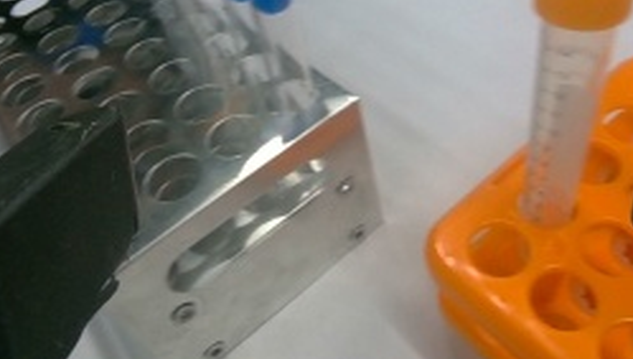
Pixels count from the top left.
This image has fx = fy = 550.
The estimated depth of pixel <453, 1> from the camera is 13 inches.
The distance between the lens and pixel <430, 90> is 11 inches.
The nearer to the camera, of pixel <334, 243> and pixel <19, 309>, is pixel <19, 309>.
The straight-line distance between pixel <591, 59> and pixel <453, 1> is 9 inches.
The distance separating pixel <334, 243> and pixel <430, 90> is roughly 4 inches.
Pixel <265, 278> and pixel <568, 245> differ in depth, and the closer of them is pixel <568, 245>.
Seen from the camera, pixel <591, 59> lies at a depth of 5 inches.
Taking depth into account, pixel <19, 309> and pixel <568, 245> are 6 inches apart.
